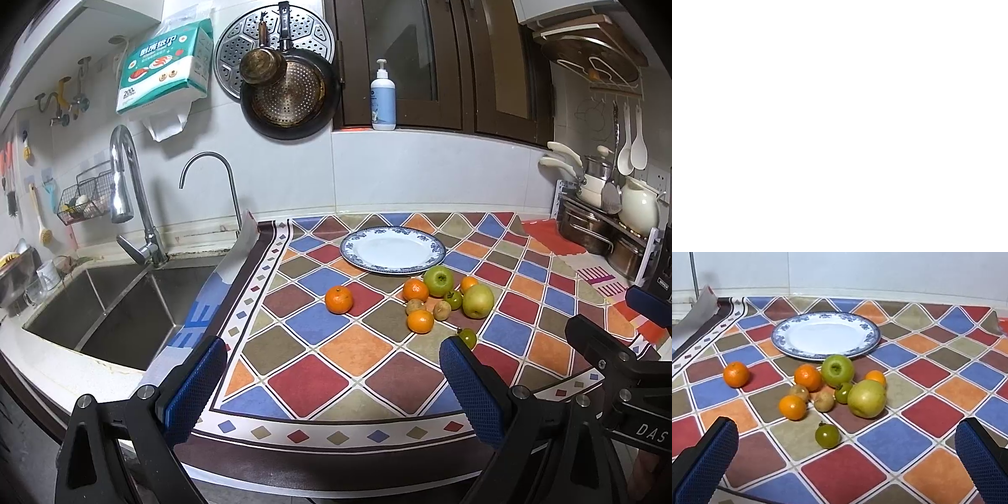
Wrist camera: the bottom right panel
The z-distance from the camera to the blue-rimmed plate at (827, 336) is fifty-five centimetres.
Of the small dark green tomato-like fruit at (828, 435) and the green apple at (837, 370), the one with the larger depth is the green apple.
In the comparison between the worktop at (928, 400) and the larger yellow-green apple at (866, 397), the closer to the camera is the larger yellow-green apple.
